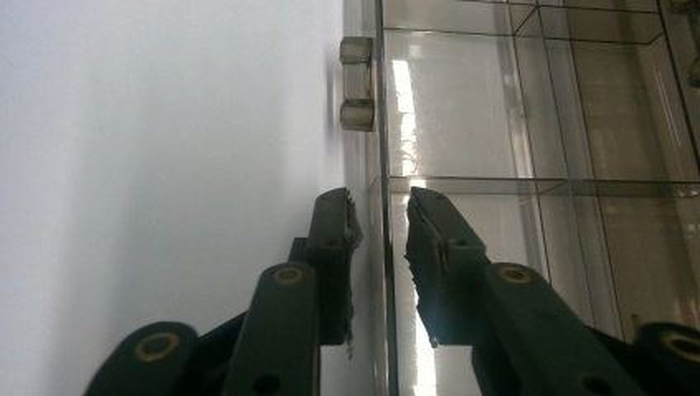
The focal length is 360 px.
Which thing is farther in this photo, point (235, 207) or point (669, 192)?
point (669, 192)

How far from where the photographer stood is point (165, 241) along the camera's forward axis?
0.401ft

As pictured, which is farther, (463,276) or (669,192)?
(669,192)

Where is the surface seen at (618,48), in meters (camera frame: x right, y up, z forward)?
(0.123, 0.068, 0.163)

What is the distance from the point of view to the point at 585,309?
12.7 cm

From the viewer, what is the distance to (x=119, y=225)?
121 mm

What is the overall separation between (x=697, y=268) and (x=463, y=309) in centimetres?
13.5

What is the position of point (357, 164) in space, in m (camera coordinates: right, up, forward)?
(0.003, 0.013, 0.136)

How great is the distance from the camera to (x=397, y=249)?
11.6 centimetres

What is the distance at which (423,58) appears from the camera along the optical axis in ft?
0.498

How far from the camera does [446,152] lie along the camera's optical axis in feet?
0.467

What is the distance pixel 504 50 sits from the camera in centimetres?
15.7

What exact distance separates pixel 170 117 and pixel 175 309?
0.068m

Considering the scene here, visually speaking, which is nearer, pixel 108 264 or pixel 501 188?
pixel 108 264

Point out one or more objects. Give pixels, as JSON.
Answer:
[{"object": "clear latch", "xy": [357, 84]}]

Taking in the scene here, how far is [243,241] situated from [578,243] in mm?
127

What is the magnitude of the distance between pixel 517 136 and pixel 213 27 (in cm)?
13.1

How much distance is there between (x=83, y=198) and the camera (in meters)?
0.122
